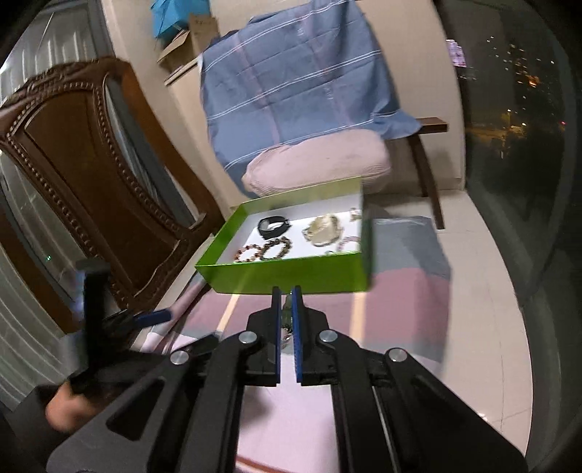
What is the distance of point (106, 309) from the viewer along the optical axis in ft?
0.401

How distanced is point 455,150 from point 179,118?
1.655 meters

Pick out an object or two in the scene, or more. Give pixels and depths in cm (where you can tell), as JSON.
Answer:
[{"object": "green box", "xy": [291, 278], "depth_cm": 30.4}, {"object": "pink cushion", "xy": [316, 163], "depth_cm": 51.8}, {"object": "blue cloth", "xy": [298, 87], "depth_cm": 88.3}, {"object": "carved wooden chair", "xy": [91, 174]}, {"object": "dark window", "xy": [516, 127]}]

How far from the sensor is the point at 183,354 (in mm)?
66

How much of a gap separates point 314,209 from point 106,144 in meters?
0.443

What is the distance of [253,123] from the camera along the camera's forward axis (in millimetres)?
1015

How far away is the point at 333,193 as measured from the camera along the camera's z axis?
43.0cm

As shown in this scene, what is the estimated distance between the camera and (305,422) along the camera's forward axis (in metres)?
0.173

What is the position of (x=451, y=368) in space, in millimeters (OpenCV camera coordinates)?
(466, 375, 425)

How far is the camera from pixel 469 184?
90.1 centimetres

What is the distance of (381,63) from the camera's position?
699 millimetres

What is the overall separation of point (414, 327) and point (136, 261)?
427 millimetres

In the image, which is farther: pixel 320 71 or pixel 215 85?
pixel 215 85

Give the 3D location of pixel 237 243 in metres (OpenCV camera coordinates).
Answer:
(-0.108, 0.016, 0.477)

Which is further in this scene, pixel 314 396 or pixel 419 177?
pixel 419 177

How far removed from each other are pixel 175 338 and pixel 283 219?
32.2 cm

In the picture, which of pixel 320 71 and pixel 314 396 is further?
pixel 320 71

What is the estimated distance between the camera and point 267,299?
0.340 metres
